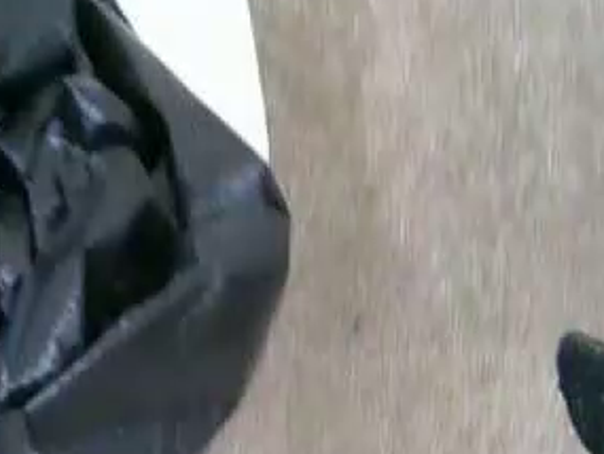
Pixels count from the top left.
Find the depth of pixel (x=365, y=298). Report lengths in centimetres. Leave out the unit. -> 41.6
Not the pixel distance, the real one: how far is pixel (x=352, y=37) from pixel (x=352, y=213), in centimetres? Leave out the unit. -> 8.4
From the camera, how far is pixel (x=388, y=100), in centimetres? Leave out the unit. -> 43.8
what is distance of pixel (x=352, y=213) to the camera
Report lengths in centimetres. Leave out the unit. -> 42.7
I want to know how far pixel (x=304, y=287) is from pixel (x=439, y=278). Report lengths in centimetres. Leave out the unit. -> 7.6
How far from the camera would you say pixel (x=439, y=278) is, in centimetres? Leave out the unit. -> 41.4
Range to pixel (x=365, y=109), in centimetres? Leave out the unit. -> 43.8
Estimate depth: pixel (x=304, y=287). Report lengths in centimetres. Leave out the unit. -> 42.1
